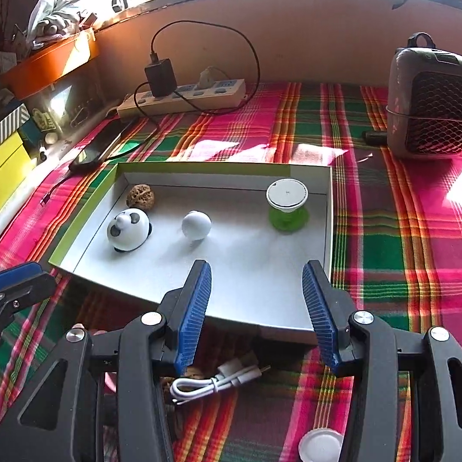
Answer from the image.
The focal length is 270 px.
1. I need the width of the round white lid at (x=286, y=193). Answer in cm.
3.4
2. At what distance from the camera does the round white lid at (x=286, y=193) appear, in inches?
8.5
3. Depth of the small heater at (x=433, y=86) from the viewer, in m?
0.205
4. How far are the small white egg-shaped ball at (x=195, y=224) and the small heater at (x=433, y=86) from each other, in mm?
270
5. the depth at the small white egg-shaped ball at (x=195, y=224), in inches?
8.7
